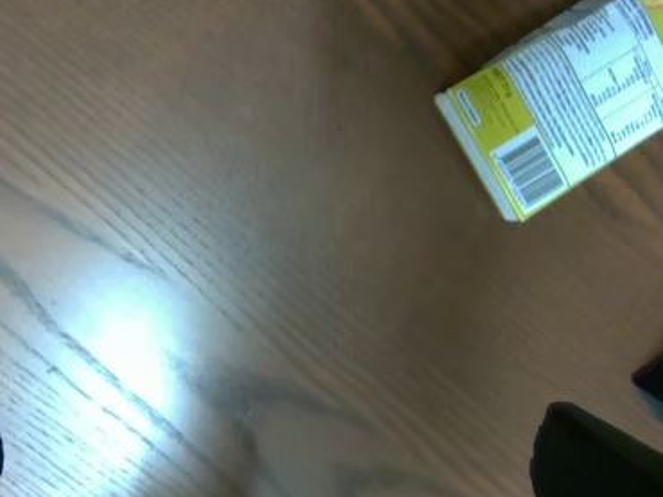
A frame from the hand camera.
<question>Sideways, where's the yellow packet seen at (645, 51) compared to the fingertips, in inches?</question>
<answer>right by 7.5</answer>
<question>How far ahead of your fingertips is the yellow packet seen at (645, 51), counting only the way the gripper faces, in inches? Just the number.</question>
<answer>8.9</answer>
